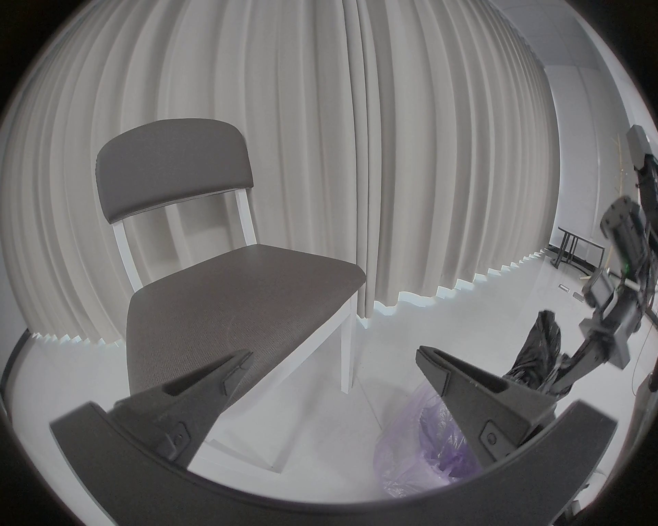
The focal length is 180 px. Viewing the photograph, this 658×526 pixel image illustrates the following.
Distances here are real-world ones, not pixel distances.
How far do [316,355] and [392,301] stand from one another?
44.6cm

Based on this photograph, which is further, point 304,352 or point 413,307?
point 413,307

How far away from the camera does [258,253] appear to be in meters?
0.42

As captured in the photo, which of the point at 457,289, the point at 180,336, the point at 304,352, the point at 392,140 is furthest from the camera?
the point at 457,289

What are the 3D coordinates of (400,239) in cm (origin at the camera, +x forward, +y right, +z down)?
(71.5, 30.4, -10.6)

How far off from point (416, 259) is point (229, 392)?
93.2 centimetres

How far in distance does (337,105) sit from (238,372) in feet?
2.25

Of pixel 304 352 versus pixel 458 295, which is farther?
pixel 458 295

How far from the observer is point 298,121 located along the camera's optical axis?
0.45 metres

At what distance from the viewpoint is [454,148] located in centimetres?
57.3

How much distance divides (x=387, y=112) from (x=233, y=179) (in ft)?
2.00

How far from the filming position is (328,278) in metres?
0.29

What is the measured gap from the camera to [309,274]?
30.4cm

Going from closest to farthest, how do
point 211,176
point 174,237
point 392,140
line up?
point 211,176, point 174,237, point 392,140

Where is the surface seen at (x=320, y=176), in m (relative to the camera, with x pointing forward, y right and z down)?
(0.577, -0.028, -0.305)

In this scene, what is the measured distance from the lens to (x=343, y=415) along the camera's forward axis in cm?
42.3

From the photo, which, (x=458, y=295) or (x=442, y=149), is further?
(x=458, y=295)

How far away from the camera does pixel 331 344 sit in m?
0.69

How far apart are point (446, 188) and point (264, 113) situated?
77.0cm

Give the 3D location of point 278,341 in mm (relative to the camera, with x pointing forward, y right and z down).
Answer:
(175, -53, 82)

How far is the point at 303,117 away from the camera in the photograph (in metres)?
0.44

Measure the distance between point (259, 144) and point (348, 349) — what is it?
642 mm

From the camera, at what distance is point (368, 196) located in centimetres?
58.1
